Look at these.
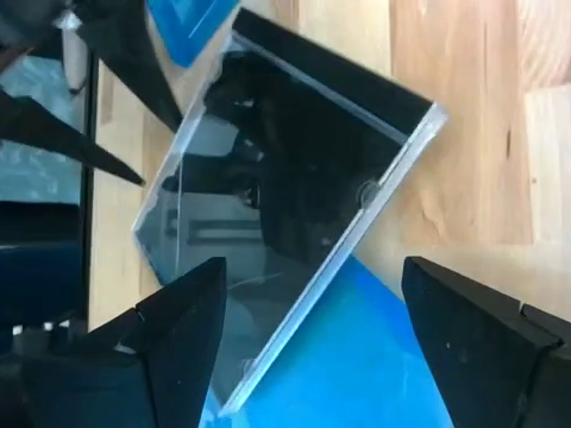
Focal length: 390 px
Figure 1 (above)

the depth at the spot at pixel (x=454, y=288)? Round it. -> About 0.08 m.
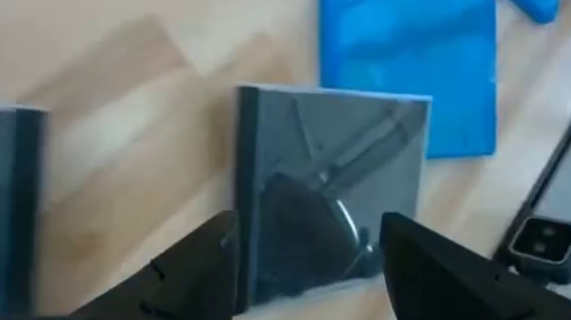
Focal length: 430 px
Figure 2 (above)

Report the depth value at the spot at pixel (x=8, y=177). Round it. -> About 0.17 m.
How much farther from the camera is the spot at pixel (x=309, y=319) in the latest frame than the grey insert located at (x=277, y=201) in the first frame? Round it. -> 0.12 m.
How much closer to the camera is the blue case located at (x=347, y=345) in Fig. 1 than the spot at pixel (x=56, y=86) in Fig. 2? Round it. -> 0.04 m.
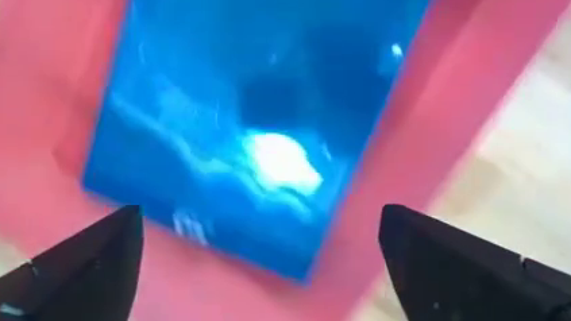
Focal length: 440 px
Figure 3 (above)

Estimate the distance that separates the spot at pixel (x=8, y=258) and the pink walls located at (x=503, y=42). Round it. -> About 0.30 m.
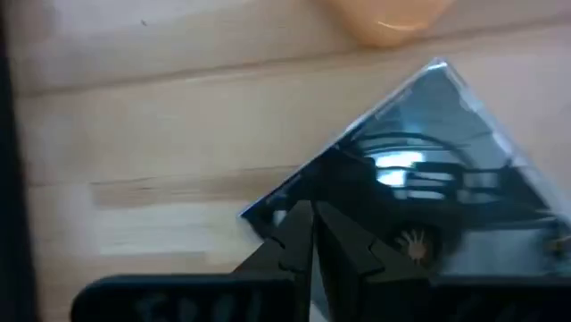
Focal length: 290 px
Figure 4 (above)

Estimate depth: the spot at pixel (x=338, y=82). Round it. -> About 0.16 m.
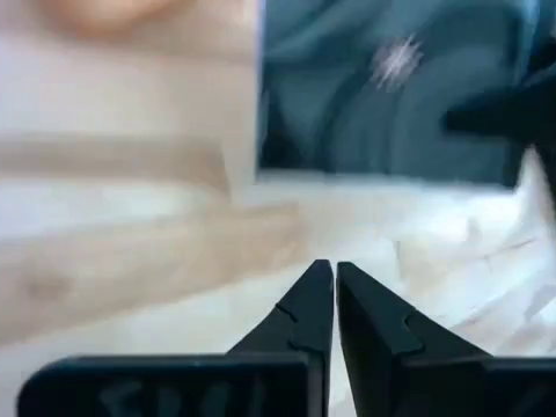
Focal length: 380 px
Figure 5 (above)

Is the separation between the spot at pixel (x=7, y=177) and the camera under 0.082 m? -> No.
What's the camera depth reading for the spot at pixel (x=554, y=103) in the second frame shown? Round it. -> About 0.44 m.
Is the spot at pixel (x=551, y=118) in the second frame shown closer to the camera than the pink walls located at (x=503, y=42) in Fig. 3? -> No.
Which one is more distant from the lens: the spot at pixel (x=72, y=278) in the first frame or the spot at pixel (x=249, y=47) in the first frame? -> The spot at pixel (x=72, y=278) in the first frame.
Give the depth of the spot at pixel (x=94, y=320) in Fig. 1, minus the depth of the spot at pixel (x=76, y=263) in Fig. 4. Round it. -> 0.08 m.
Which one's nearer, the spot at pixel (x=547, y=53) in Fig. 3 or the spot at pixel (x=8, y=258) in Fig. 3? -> The spot at pixel (x=547, y=53) in Fig. 3.
